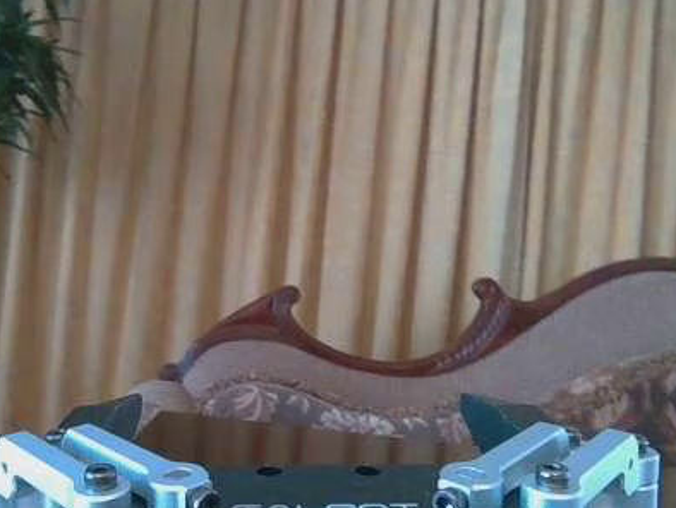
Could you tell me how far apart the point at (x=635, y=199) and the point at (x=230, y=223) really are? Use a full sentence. The direct distance between the point at (x=635, y=199) and the point at (x=230, y=223) works out to 1.43 m.
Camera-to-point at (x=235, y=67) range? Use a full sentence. Measured from the camera, the point at (x=235, y=67) is 2.41 m away.
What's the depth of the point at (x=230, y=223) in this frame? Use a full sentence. The z-distance from the camera to the point at (x=230, y=223) is 2.42 m.
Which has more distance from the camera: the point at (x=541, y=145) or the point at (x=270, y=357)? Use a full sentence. Comparing the point at (x=541, y=145) and the point at (x=270, y=357), the more distant object is the point at (x=541, y=145).
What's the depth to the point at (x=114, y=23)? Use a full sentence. The distance between the camera and the point at (x=114, y=23) comes out to 2.38 m.
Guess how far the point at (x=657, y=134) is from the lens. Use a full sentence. From the lens, the point at (x=657, y=134) is about 2.51 m away.
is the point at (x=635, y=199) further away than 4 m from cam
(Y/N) N.
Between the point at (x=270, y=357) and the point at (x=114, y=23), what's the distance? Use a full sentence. distance from the point at (x=270, y=357) to the point at (x=114, y=23) is roughly 1.40 m
